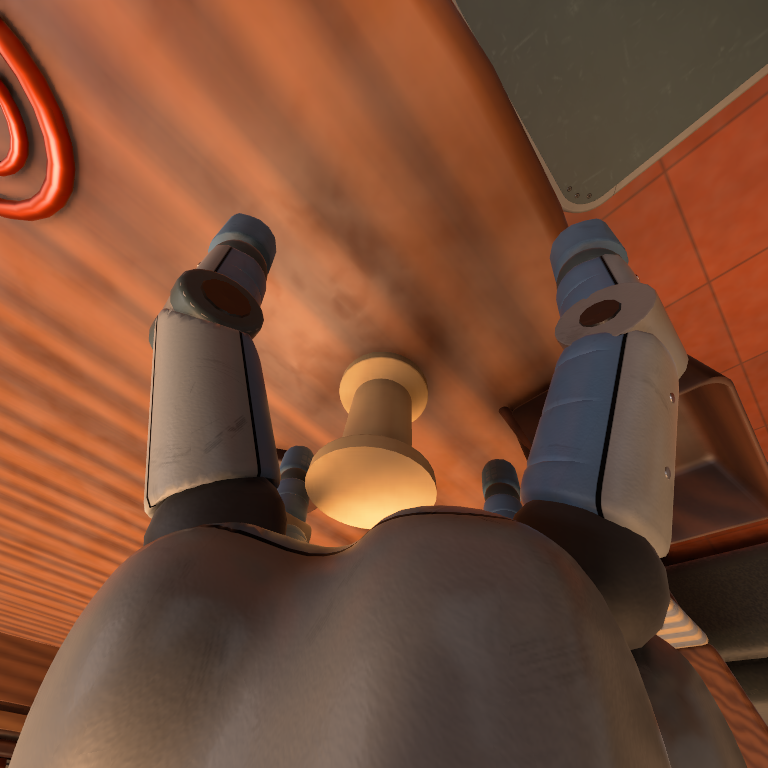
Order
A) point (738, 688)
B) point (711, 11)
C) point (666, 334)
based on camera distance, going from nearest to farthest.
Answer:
point (666, 334)
point (711, 11)
point (738, 688)

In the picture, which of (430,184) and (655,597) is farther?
(430,184)

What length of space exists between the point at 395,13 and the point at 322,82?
0.037 metres

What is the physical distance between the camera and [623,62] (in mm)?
440

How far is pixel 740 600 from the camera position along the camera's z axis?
1.295 metres

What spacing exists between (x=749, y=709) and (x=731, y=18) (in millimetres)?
1614

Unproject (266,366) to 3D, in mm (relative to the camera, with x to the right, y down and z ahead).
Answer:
(-88, -13, 214)

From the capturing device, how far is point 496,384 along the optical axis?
20.7 centimetres

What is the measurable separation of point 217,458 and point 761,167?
1236 millimetres

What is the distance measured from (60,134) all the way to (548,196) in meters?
0.245

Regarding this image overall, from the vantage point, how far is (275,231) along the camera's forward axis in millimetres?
163

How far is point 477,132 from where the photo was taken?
13.3 centimetres

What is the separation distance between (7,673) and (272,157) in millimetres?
2089

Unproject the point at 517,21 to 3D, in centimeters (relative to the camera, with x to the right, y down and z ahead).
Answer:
(19.8, -53.9, 42.6)

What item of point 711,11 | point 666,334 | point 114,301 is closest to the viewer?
point 666,334

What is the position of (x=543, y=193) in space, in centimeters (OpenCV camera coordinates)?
(8.2, -9.7, 14.7)

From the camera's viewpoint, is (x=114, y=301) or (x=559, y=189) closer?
(x=114, y=301)

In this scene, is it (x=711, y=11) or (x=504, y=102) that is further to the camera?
(x=711, y=11)

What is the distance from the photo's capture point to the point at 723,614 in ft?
4.277

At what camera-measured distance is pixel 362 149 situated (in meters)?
0.139

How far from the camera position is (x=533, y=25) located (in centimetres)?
42.7

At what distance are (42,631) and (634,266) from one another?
1808 millimetres

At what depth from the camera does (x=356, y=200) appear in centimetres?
15.1
